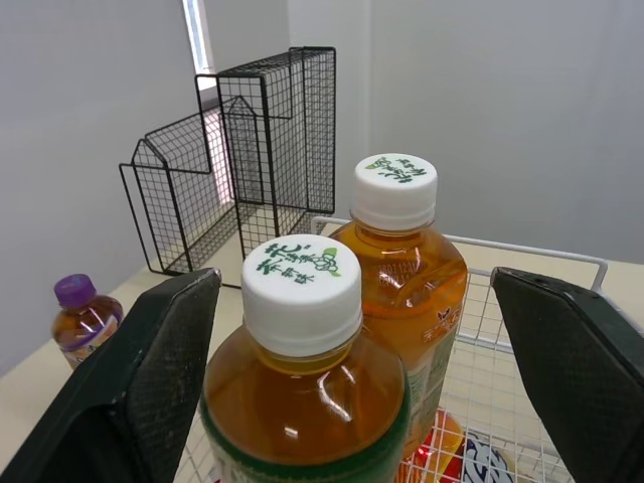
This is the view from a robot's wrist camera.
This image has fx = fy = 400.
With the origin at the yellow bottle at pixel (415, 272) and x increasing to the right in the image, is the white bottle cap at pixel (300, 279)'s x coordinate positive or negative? negative
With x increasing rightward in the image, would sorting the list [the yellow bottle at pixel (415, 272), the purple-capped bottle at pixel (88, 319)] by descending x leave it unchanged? yes
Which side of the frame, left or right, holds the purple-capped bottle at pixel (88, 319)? left
